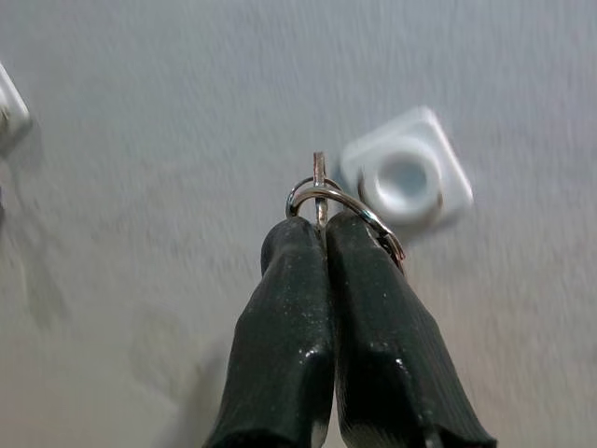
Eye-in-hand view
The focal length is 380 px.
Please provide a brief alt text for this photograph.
Dark gripper fingers by a metal ring
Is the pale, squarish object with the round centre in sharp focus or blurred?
Blurred
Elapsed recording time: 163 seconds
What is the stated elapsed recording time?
163 seconds
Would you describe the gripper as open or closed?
The gripper is closed, with the tips of its fingers brought together.
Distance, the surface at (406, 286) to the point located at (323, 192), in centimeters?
6.5 centimetres or so.
